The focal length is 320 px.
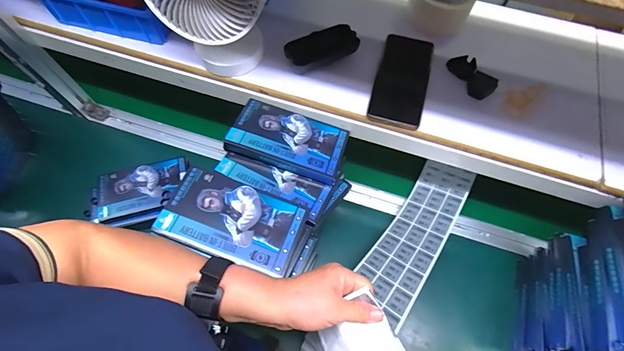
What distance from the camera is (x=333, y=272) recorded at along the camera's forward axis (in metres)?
0.346

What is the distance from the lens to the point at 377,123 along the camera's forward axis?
1.530 feet

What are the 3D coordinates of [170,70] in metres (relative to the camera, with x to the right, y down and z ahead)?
(-0.222, -0.165, 0.512)

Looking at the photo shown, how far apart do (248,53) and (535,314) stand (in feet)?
1.989

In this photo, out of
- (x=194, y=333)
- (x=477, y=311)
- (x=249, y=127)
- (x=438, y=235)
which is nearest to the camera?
(x=194, y=333)

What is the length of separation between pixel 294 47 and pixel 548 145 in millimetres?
391

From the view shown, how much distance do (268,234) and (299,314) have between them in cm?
10.1

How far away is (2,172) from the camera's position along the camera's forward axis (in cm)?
60.0

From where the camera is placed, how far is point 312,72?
48.3 cm

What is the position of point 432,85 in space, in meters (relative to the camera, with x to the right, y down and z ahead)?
(0.180, -0.134, 0.484)

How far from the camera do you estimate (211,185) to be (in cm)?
40.9

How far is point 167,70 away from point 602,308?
0.689 m

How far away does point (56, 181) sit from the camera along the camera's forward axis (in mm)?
673

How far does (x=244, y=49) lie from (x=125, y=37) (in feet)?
0.703

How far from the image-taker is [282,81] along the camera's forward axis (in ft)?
1.635

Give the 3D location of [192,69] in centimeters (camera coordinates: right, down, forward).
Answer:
(-18.2, -16.3, 49.6)

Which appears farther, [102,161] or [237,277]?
[102,161]

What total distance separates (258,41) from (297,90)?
94 millimetres

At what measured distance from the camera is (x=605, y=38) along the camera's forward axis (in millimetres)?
534

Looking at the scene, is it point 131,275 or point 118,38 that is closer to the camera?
point 131,275

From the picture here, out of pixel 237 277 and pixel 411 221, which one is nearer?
pixel 237 277

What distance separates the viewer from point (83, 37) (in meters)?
0.513

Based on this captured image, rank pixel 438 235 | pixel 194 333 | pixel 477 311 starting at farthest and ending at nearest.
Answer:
pixel 477 311 → pixel 438 235 → pixel 194 333
